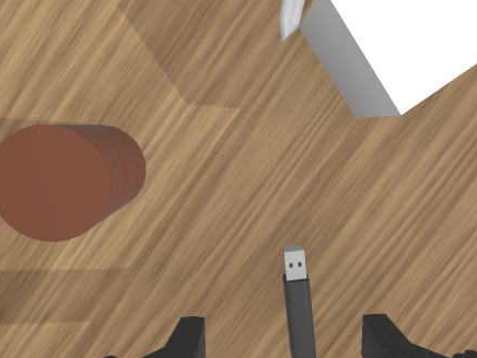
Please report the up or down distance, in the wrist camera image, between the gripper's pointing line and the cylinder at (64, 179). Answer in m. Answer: Up 0.056 meters.
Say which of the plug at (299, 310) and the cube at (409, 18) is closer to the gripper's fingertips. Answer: The plug.
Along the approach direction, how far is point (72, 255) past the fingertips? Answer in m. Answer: 0.029 meters.
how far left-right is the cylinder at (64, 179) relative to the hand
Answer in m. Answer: Left 0.065 meters.
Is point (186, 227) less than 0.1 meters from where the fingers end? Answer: Yes.
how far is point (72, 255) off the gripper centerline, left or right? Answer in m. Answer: Left 0.084 meters.
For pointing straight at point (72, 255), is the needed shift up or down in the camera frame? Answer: Up.
